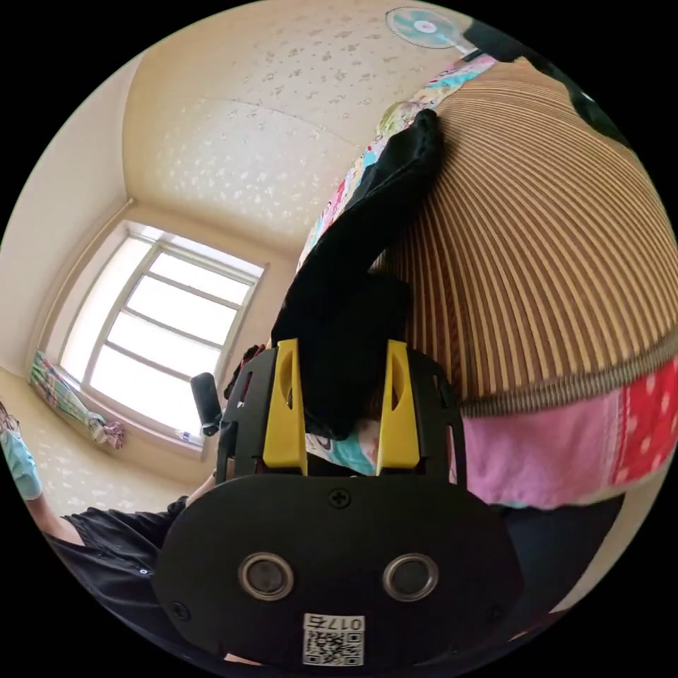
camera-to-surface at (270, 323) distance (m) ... 1.7
